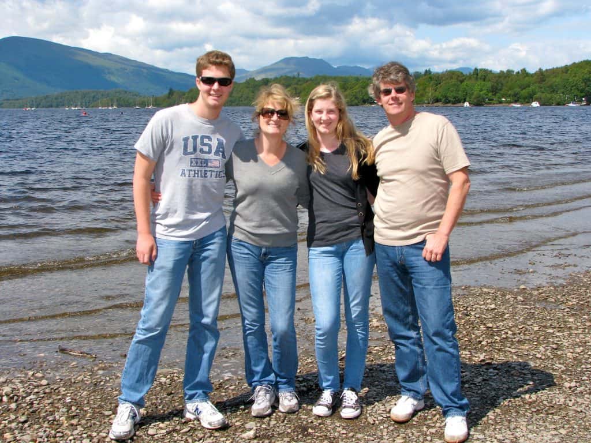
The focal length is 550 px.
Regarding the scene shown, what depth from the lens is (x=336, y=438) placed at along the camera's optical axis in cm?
436

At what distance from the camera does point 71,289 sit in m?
8.97

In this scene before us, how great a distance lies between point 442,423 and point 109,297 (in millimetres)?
5747

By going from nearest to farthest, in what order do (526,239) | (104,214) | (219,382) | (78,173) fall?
(219,382)
(526,239)
(104,214)
(78,173)

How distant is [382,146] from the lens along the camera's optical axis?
436 cm

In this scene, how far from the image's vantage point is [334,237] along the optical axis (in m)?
4.45

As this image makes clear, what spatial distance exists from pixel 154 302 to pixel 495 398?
10.3 feet

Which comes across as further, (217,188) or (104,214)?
(104,214)

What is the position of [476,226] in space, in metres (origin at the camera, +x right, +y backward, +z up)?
(4.51, -13.77, -0.12)

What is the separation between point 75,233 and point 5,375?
26.1ft

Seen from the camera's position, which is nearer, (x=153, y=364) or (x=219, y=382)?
(x=153, y=364)

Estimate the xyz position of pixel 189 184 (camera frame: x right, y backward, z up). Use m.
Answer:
(-0.82, -4.27, 0.28)

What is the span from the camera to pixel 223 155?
14.4 feet

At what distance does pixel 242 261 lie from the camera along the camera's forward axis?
4500 millimetres

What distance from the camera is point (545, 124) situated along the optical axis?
215 feet

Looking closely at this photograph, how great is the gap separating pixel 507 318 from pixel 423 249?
3.67m

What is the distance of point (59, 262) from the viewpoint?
10.6 metres

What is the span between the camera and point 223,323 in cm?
736

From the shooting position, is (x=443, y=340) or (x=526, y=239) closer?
(x=443, y=340)

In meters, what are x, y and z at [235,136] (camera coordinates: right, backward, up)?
(-0.49, -4.55, 0.70)

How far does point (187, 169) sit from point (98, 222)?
11.0m

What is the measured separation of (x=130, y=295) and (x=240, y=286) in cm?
462

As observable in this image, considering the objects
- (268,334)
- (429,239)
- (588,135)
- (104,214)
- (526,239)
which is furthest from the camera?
(588,135)
